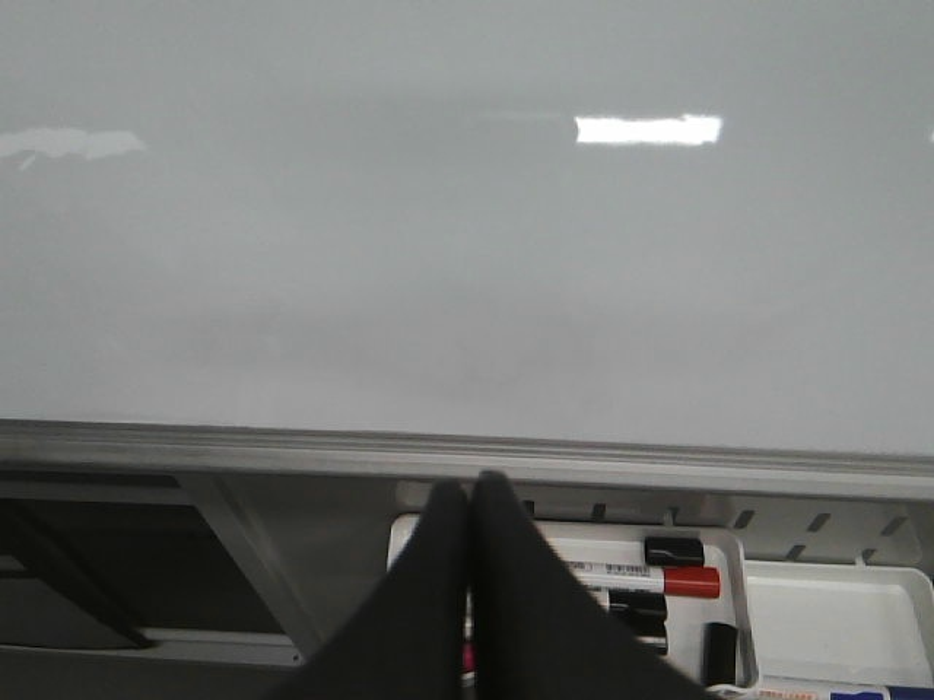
Q: What's the image-vertical offset of the red-capped marker at 664,579 from the gripper's line in the wrist camera?
A: down: 194 mm
Q: Point the gripper at the marker tray at 816,613: going by the camera picture, up or down?
A: down
Q: How much left-right adjustment before the fingers are lined up with the red-capped marker at 664,579?
A: right: 108 mm
Q: On which side, left or right, of the fingers is the marker tray at 816,613?
A: right
Q: what's the forward distance to the marker tray at 816,613 from the fingertips along the gripper's pointing direction
A: around 228 mm
